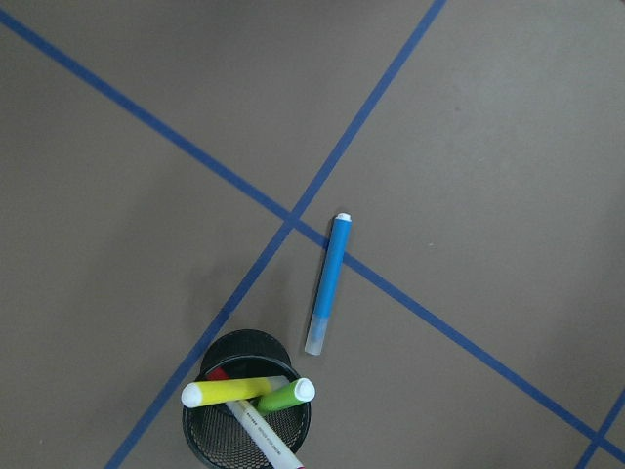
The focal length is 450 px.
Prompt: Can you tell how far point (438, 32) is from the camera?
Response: 446 millimetres

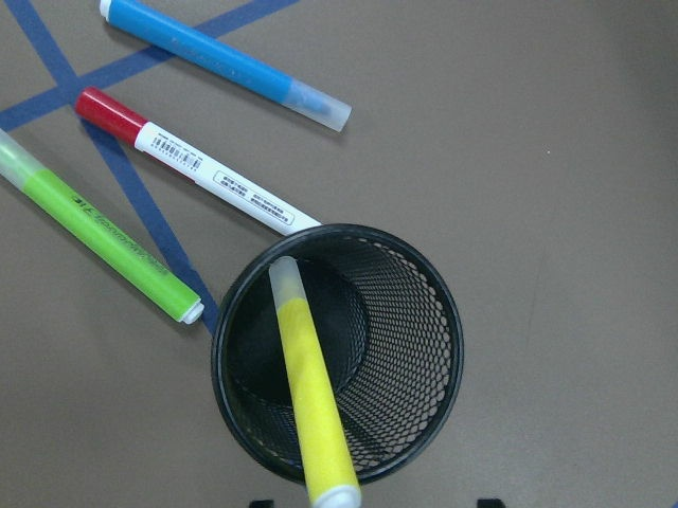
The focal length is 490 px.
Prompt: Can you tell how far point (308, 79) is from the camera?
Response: 272 millimetres

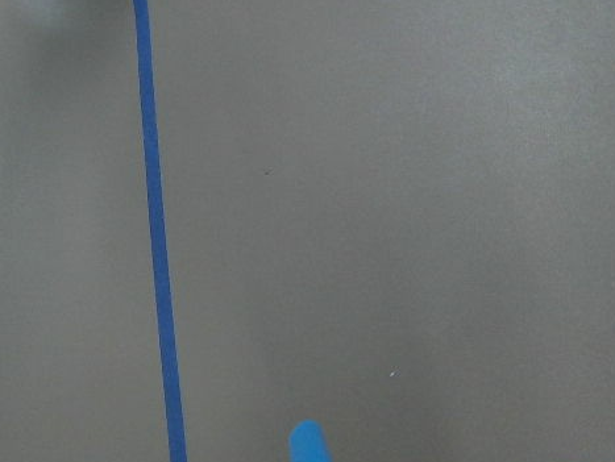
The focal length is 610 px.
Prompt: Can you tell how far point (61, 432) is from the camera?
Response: 355 millimetres

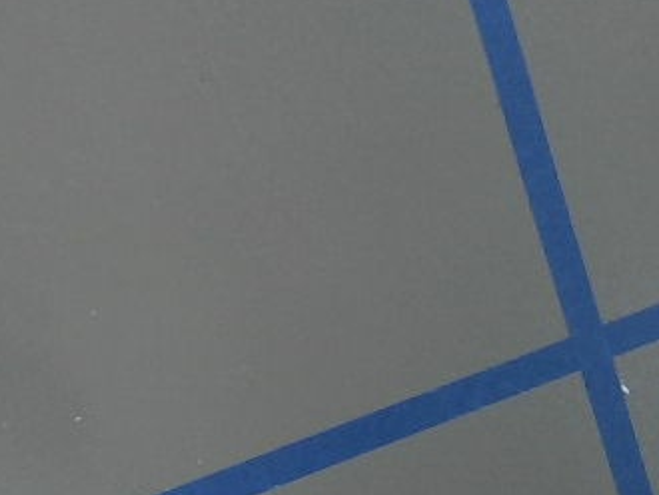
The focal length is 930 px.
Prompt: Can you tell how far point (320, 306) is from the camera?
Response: 254 millimetres

